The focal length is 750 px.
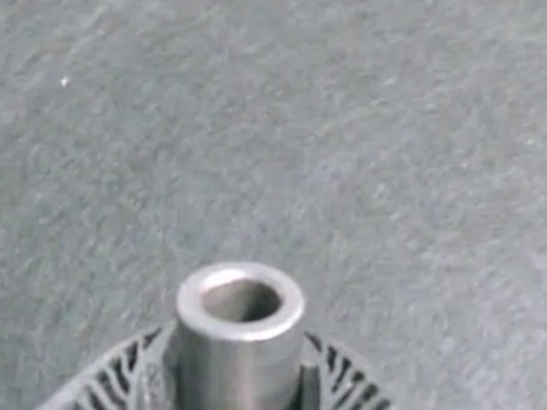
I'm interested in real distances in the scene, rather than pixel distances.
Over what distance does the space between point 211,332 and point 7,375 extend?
9.8 cm

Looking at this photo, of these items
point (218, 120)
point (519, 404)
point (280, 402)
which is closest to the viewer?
point (280, 402)

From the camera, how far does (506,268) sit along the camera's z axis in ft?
0.670

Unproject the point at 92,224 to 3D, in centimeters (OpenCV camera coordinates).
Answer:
(-5.0, 0.6, 20.7)

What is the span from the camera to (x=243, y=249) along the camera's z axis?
0.671 feet

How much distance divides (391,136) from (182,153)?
62mm

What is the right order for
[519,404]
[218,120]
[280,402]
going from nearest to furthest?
[280,402] → [519,404] → [218,120]

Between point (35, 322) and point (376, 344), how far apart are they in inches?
3.44

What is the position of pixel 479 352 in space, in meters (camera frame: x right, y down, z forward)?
(0.052, 0.037, 0.192)

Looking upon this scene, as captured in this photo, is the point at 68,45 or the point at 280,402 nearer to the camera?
the point at 280,402

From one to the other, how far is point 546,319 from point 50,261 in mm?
131

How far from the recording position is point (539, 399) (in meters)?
0.187

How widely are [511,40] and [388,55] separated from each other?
40 millimetres

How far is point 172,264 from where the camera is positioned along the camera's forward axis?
0.202 meters

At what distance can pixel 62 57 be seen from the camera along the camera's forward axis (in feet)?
0.770

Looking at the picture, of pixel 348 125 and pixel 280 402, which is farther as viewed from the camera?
pixel 348 125

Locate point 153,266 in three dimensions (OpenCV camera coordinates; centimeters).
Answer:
(-3.2, 1.7, 20.1)

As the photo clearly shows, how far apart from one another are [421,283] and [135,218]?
8.0 cm

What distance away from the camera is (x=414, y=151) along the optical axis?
0.222m

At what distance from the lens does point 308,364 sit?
0.389 ft

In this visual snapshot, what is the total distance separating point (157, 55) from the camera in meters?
0.236

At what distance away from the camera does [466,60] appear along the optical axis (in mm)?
240
